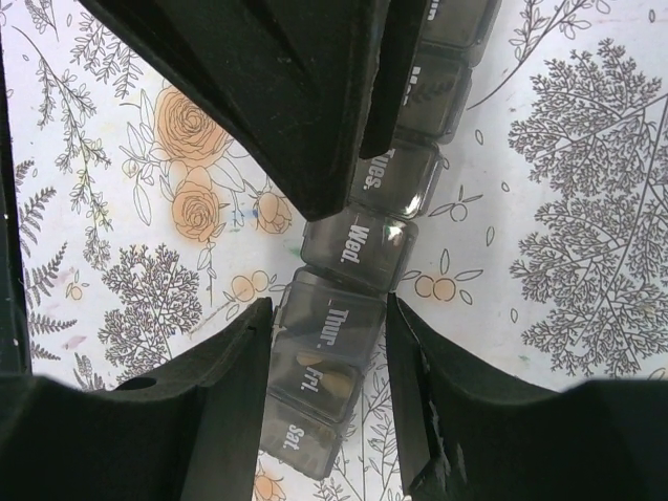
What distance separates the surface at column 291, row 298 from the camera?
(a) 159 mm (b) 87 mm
(a) 159 mm
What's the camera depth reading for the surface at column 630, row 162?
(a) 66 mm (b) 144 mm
(b) 144 mm
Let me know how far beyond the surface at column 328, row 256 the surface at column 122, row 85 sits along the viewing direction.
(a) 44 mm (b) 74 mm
(a) 44 mm
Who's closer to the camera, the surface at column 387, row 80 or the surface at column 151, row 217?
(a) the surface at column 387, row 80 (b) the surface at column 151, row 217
(a) the surface at column 387, row 80
